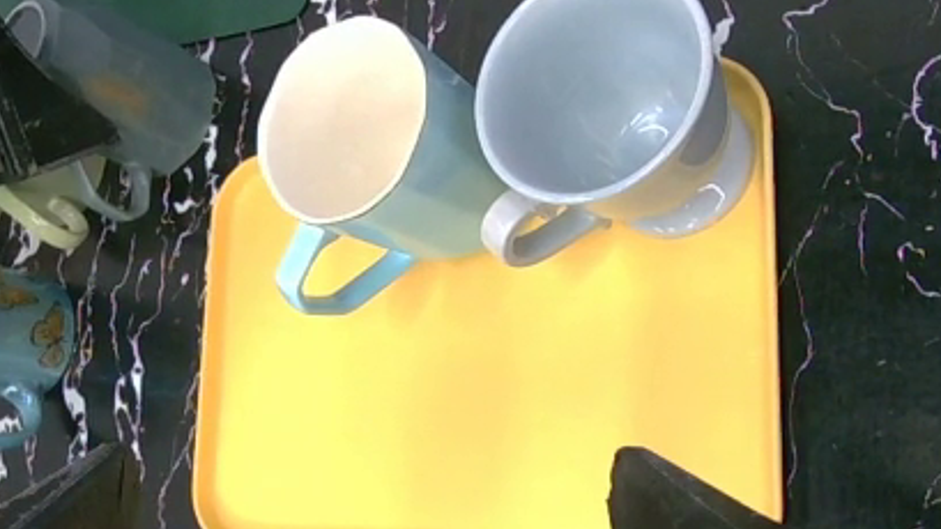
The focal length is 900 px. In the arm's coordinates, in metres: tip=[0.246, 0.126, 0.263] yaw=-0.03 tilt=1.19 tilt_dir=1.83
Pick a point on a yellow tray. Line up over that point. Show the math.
Yellow tray: pixel (442, 426)
Spot straight below the gripper: (751, 517)
Gap right in the image ≈ -0.135 m
Gap up in the image ≈ 0.047 m
Image right, in the arm's axes = (cos(yaw), sin(yaw)) = (cos(-0.03), sin(-0.03)) = (1.000, -0.030)
Image up, in the arm's axes = (-sin(yaw), cos(yaw)) = (0.030, 1.000)
Move = gap right * image right + gap up * image up = -0.135 * (1.000, -0.030) + 0.047 * (0.030, 1.000) = (-0.134, 0.051) m
Goal = tip + move = (0.246, 0.126) + (-0.134, 0.051) = (0.112, 0.177) m
Distance to move = sqrt((-0.134)^2 + 0.051^2) = 0.143 m
Lined up before the move (within 0.02 m)? 0.143 >= 0.02, so no
